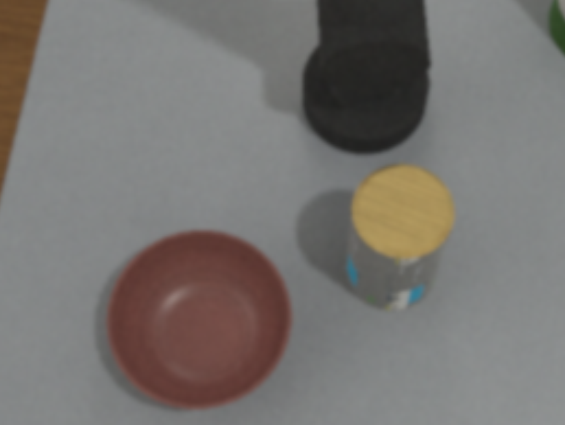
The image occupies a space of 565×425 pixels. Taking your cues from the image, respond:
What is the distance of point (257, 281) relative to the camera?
83.5 centimetres

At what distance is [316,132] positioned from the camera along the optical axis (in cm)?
89.3

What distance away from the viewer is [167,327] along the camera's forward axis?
33.09 inches

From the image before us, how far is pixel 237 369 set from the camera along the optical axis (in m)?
0.82

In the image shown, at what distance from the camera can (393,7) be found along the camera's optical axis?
743 mm

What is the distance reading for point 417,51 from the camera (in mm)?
760

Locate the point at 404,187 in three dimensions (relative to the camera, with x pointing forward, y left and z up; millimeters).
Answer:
(750, -79, 16)

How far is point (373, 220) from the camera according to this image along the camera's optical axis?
0.74 metres

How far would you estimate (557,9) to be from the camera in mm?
900

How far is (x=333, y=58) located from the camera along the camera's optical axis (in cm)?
76.4
